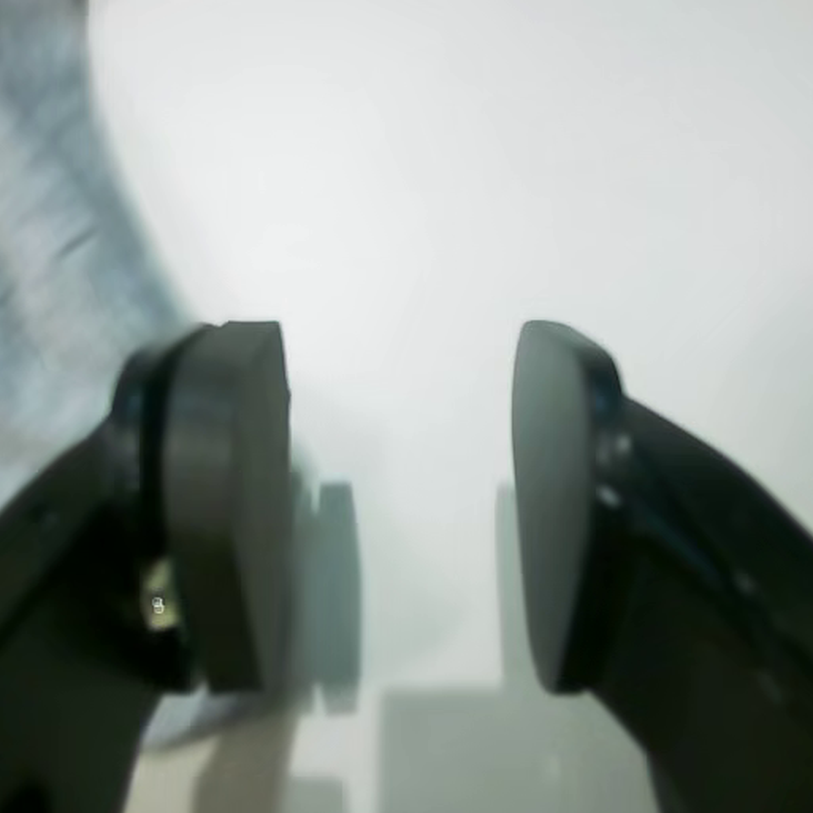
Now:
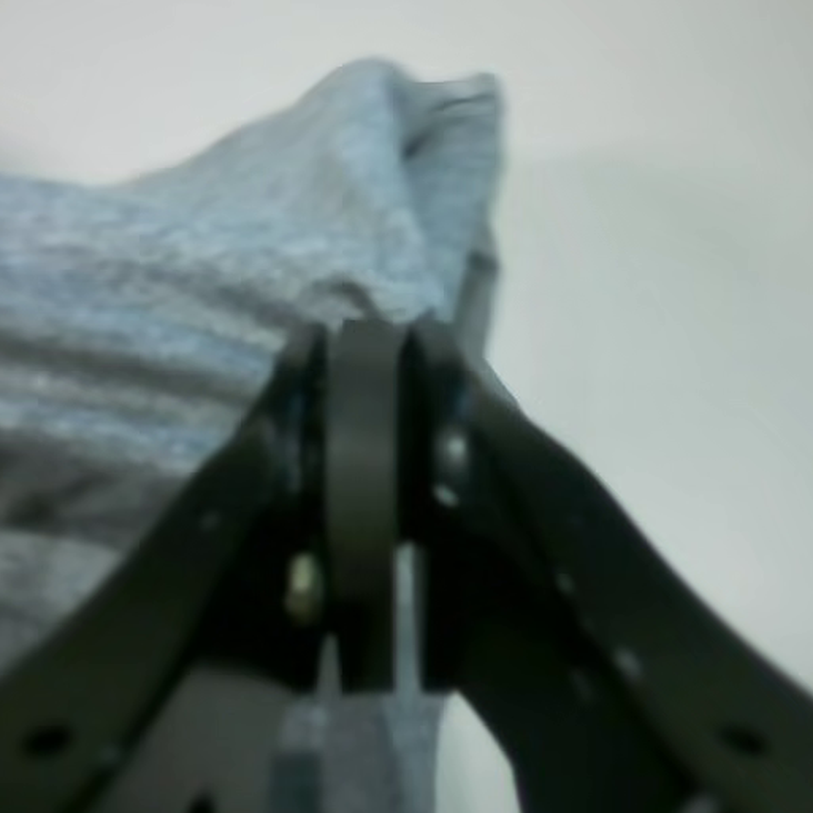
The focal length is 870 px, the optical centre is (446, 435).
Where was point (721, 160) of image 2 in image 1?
out of view
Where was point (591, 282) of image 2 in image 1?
out of view
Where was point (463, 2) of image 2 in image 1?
out of view
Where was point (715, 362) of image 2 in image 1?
out of view
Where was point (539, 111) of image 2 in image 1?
out of view
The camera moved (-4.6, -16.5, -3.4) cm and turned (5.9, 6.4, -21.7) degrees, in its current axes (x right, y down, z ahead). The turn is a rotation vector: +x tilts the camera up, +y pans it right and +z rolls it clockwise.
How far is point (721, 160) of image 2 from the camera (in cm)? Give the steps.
Same point in image 1: out of view, so can't triangulate
Depth: about 24.6 cm
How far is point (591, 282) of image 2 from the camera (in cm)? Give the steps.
Same point in image 1: out of view, so can't triangulate
Depth: about 23.6 cm
